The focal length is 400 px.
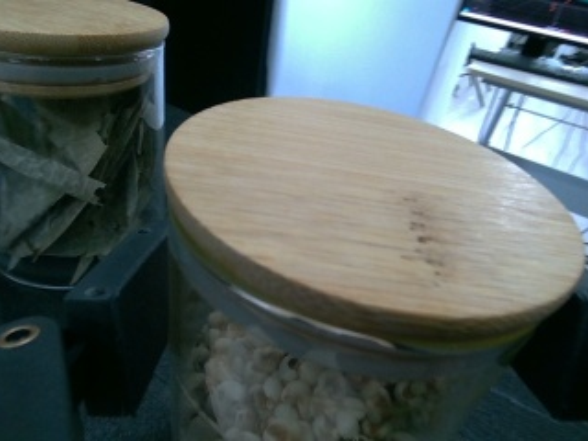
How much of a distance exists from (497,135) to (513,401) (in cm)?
208.0

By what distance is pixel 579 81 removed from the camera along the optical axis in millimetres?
1288

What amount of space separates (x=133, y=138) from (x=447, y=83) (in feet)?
6.676

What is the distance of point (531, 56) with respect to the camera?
1.513 metres

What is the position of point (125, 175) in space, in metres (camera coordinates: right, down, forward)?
(-0.055, -0.015, 0.129)

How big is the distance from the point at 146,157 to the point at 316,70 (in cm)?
172.1

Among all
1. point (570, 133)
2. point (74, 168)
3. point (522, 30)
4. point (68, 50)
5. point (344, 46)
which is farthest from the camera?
point (570, 133)

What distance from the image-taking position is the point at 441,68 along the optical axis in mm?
1636

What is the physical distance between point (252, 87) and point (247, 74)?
0.162 feet

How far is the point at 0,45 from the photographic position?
0.092 metres

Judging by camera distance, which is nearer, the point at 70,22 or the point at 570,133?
the point at 70,22

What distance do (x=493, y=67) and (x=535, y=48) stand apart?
0.359 metres

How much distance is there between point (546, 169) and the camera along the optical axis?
1578mm

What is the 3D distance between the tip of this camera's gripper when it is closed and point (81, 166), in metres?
0.076

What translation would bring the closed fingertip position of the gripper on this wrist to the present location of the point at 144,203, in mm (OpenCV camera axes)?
(-59, -15, 25)

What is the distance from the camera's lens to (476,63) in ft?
4.305

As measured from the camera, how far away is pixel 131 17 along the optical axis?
0.119m

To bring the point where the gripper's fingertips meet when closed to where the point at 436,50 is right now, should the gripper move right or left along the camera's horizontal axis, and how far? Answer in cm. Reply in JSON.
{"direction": "right", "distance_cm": 52.2}

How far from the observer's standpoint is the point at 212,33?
4.739 ft

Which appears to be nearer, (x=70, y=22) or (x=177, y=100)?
(x=70, y=22)

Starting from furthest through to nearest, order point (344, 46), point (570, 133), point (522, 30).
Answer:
point (570, 133) → point (344, 46) → point (522, 30)

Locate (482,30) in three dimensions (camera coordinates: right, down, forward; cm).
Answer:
(77.0, -77.8, 163.2)

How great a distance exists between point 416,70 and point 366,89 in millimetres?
213

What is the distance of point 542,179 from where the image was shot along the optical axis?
5.258ft

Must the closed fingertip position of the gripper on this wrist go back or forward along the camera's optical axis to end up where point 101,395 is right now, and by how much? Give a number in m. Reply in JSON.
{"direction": "back", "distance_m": 0.044}

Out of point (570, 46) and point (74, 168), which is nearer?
point (74, 168)

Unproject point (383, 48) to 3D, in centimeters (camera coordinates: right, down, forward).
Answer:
(34.9, -67.5, 156.8)
